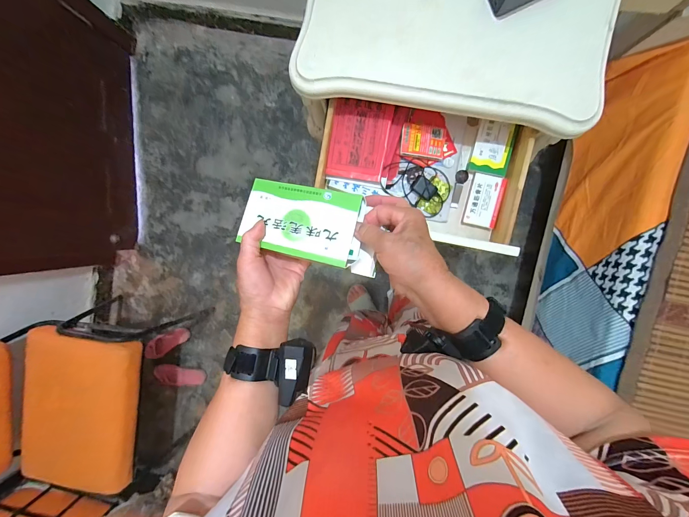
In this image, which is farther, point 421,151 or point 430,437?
point 421,151

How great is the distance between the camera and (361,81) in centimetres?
59.2

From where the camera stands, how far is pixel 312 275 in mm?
1240

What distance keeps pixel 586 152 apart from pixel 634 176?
17.0 centimetres

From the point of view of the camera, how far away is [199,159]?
4.086 ft

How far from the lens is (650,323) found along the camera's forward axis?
0.707 m

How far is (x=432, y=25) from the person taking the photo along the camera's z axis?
554mm

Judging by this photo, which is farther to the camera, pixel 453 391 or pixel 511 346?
pixel 511 346

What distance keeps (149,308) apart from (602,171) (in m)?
1.761

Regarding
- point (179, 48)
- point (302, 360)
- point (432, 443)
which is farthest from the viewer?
point (179, 48)

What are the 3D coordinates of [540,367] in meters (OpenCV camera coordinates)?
(0.181, 0.100, 0.269)

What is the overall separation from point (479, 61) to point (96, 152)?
52.92 inches

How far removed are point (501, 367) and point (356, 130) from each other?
0.562m

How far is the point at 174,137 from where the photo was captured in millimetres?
1260

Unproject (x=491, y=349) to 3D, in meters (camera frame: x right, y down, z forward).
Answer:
(0.140, 0.087, 0.278)

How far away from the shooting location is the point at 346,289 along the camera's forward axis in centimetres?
123.4

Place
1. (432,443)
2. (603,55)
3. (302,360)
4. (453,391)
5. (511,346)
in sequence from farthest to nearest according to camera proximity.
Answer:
(603,55) > (302,360) > (511,346) > (453,391) > (432,443)

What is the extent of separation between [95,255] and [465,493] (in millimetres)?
1604

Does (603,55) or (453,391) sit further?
(603,55)

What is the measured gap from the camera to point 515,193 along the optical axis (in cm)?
62.9

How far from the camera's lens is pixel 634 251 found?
71.6 centimetres

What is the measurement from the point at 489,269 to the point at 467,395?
44.58 inches

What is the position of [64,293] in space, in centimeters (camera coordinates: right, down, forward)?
(-107.8, 13.4, 112.8)
